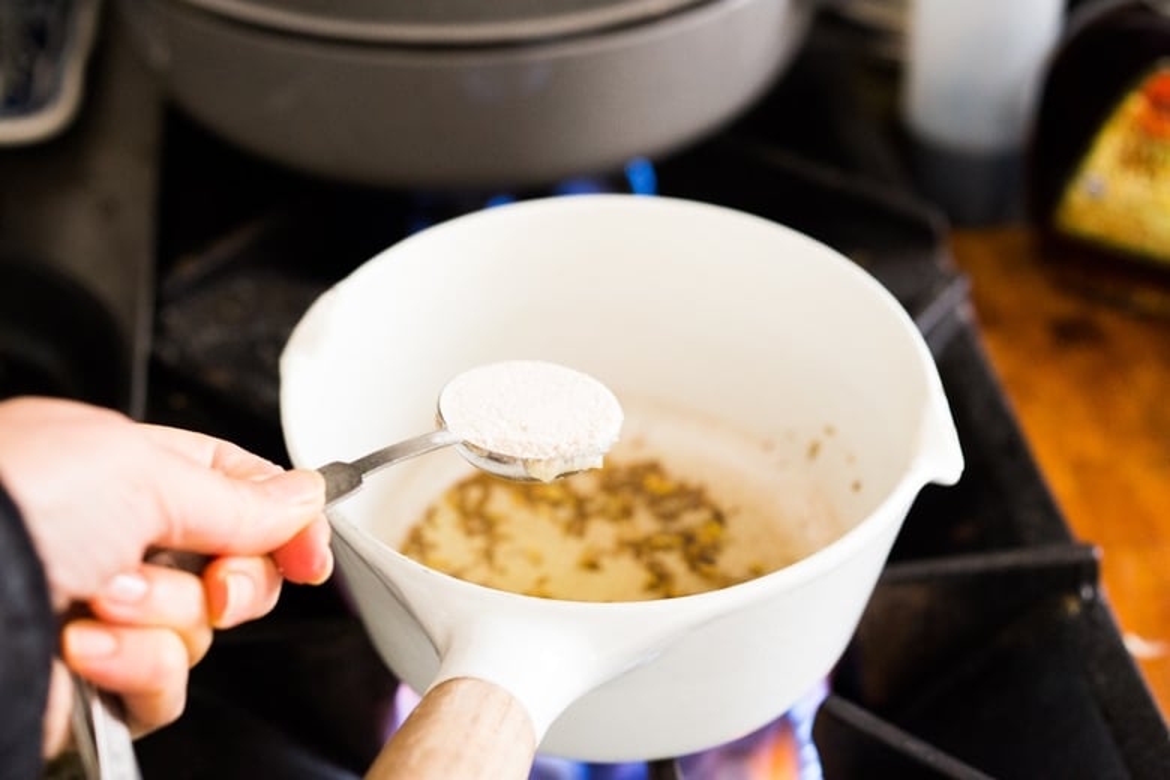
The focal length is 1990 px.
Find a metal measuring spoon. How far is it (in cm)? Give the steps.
Pixel: (506, 426)
Edges: (320, 468), (617, 402)
Apparent size = √((617 - 320)² + (468 - 402)²) = 304 px
True size ≈ 7.2 cm
Distance = focal length × true size / apparent size = 1990 × 7.2 / 304 = 47.1 cm
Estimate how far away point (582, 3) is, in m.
0.543
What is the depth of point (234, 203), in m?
0.663
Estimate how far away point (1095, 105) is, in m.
0.622
